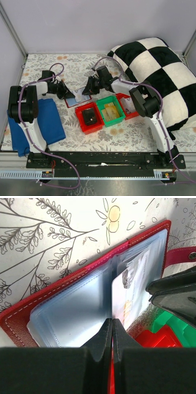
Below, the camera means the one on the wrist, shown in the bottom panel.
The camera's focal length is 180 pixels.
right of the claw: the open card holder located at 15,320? No
